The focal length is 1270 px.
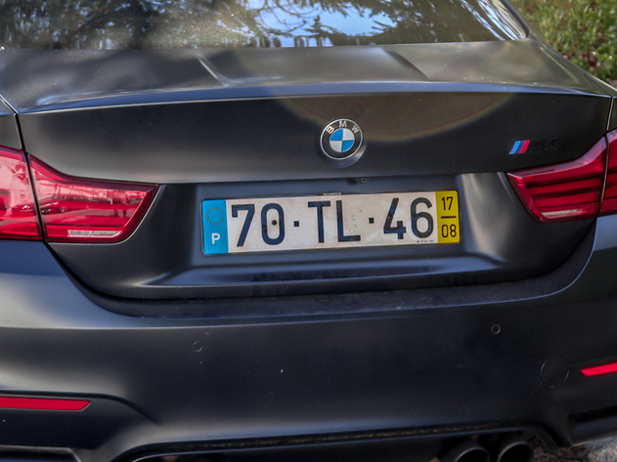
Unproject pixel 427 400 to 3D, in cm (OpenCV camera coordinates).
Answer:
(26, 37, 278)

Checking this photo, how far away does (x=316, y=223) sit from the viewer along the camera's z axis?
108 inches

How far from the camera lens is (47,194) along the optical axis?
8.57 feet

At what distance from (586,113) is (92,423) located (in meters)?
1.31

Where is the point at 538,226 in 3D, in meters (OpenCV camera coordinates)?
(0.51, -0.01, 2.87)

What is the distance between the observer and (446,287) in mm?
2829

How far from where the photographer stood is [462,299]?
9.20ft

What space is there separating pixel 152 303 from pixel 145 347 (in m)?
0.10

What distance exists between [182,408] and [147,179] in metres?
0.49

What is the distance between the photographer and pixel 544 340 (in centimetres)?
285

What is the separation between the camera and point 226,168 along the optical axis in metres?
2.65

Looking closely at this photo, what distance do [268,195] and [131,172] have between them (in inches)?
11.6

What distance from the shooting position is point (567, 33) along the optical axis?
28.7 ft

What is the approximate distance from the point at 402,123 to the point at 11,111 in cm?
83

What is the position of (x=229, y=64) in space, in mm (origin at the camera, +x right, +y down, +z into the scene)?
(-180, -377, 2867)

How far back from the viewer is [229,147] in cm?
264

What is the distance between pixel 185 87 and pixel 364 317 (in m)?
0.62

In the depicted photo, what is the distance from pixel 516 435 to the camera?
2948mm
